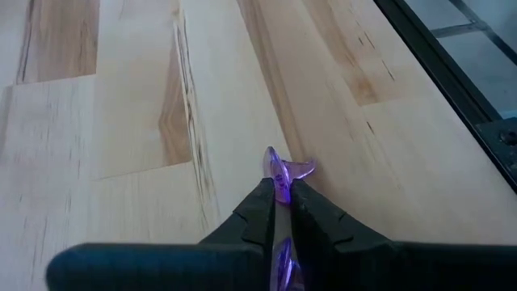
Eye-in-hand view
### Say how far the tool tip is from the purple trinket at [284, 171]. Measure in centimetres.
~0.9 centimetres

